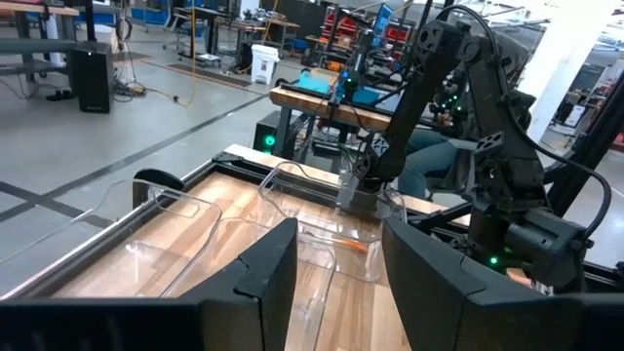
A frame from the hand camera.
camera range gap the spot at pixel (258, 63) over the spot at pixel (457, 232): 183.3 inches
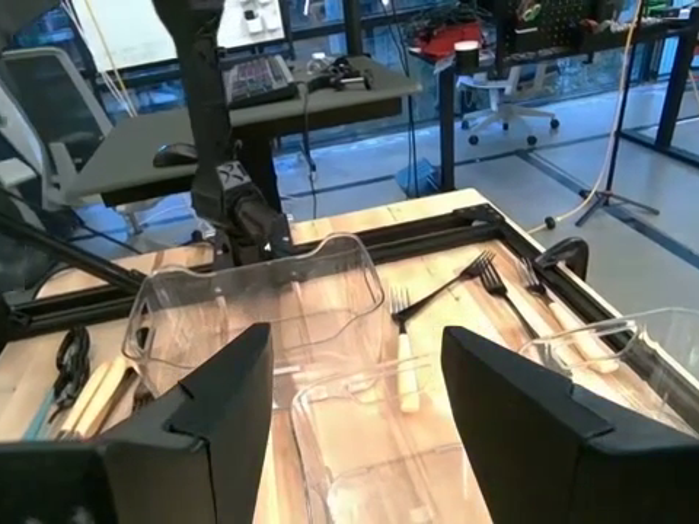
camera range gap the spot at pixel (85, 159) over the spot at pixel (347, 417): 61.6 inches
